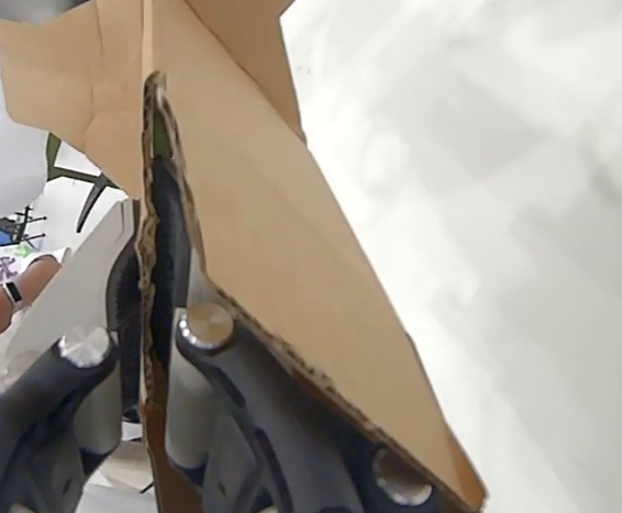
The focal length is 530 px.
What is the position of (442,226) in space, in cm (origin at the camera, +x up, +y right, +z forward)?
(1.9, 7.3, 32.7)

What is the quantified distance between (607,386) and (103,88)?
0.23m

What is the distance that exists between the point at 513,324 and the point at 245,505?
0.752 ft

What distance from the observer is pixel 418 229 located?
342mm

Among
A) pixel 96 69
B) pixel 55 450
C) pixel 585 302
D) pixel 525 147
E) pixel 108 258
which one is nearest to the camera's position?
pixel 55 450

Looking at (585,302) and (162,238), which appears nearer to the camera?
(162,238)

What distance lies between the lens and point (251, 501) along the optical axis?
0.254ft

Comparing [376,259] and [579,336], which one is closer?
[579,336]

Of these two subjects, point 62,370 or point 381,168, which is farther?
point 381,168

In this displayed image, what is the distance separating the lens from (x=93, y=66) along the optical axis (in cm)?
13.1

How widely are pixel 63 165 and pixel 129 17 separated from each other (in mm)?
1084

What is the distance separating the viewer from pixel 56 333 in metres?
0.08

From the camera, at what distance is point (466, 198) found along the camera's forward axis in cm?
31.5

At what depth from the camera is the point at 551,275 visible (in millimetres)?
270

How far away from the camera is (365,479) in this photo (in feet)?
0.26

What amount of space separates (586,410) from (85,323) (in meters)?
0.23

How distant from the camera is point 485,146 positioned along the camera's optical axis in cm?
30.6

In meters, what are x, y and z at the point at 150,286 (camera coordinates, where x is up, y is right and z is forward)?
(-0.006, -0.032, 0.104)

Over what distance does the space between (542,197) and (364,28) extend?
20.6 cm

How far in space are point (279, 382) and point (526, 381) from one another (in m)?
0.22

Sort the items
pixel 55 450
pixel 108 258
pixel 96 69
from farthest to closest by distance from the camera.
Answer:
pixel 96 69 → pixel 108 258 → pixel 55 450

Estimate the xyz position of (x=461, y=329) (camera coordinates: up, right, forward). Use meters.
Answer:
(-0.037, 0.077, 0.310)

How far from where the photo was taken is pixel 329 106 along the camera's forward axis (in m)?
0.44
